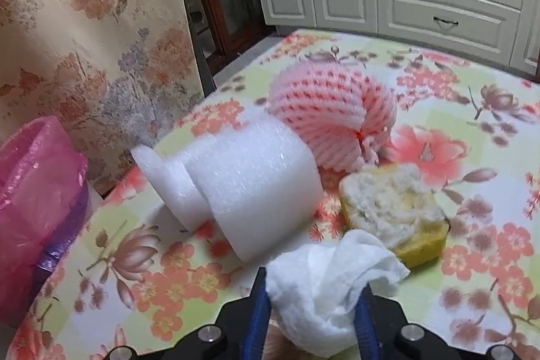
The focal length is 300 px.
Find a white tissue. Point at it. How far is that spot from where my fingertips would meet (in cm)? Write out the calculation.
Where the fingertips would meet: pixel (313, 286), depth ≈ 12.9 cm
White tissue: pixel (316, 283), depth ≈ 10.9 cm
Forward = object depth - fingertip depth = 10.9 - 12.9 = -2.0 cm
Right of the fingertips ≈ 0.1 cm
Down from the fingertips ≈ -0.7 cm
Total distance = √(forward² + right² + down²) = √((-2.0)² + 0.1² + (-0.7)²) = 2.1 cm
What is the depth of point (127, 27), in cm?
39.0
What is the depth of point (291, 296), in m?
0.107
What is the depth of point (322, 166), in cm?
21.7
